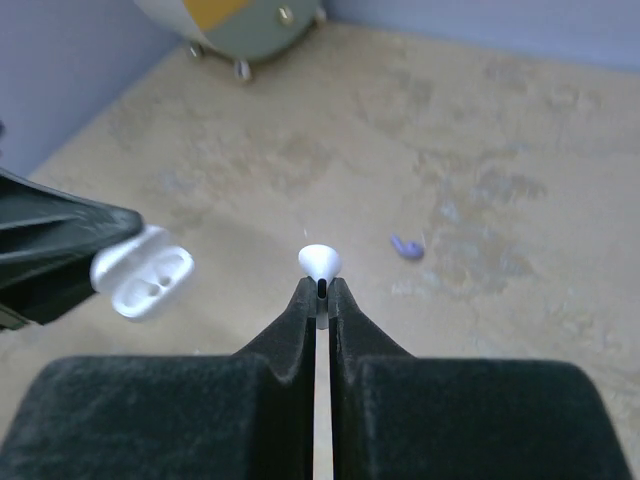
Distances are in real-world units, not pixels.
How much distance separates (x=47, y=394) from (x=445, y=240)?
0.348 metres

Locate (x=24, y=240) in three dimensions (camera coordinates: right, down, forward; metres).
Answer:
(-0.154, -0.002, 0.197)

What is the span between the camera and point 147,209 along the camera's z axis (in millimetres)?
461

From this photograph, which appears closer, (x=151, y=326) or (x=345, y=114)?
(x=151, y=326)

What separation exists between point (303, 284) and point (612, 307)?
278 mm

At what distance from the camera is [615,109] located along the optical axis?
0.389 metres

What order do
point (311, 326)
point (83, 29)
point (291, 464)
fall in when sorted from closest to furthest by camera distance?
point (291, 464) < point (311, 326) < point (83, 29)

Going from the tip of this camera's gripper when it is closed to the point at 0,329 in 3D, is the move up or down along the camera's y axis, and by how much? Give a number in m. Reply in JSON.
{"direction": "down", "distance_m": 0.031}

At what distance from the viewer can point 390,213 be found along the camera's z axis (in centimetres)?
38.2

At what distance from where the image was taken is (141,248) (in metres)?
0.212

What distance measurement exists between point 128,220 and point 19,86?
49.7 cm

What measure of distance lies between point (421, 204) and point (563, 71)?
0.236m

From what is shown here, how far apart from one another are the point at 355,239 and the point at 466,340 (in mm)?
134

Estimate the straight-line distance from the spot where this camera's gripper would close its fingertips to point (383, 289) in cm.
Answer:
20.1

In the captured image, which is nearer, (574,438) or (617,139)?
(574,438)

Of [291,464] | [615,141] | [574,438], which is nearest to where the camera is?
[574,438]

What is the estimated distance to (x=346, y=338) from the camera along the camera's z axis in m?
0.089

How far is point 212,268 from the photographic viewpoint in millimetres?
395

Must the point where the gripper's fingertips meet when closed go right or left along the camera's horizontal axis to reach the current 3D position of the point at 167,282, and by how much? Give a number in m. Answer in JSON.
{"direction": "left", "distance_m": 0.088}

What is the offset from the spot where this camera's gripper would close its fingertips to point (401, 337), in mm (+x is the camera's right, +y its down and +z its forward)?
(62, 59, 168)

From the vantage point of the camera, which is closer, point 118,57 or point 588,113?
point 588,113

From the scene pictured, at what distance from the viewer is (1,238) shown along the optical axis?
193 mm

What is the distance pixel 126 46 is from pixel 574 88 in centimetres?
63.5

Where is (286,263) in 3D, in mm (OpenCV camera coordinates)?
(-39, 17, 378)

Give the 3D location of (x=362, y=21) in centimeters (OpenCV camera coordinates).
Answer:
(5.4, -33.4, 58.1)

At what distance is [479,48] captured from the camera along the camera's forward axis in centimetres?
48.2

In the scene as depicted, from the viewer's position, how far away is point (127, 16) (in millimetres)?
602
